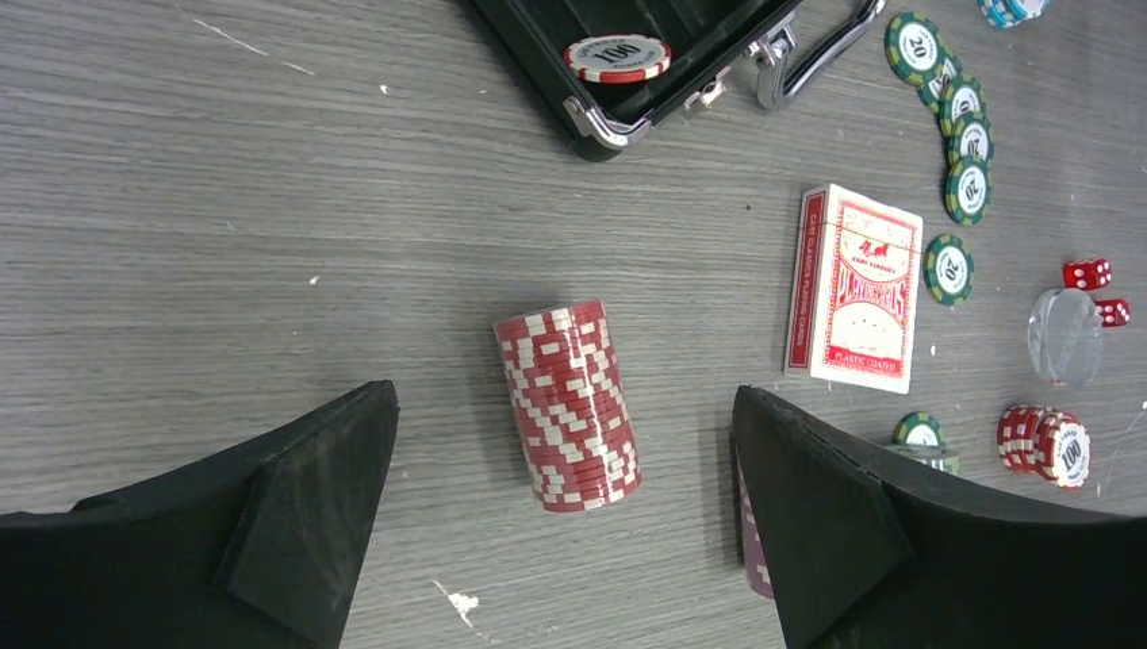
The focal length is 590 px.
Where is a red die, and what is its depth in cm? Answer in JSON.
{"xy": [1089, 271], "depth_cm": 36.5}
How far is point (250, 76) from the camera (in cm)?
19.2
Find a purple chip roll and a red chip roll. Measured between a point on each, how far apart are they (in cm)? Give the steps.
Purple chip roll: at (754, 580), depth ≈ 24.5 cm
Red chip roll: at (555, 345), depth ≈ 19.1 cm
Difference in the image plane ≈ 13.0 cm
Depth difference = 24.5 − 19.1 = 5.4 cm
Total distance = √(difference in the image plane² + depth difference²) = √(13.0² + 5.4²) = 14.1 cm
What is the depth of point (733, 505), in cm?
26.4
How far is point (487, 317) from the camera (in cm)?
22.1
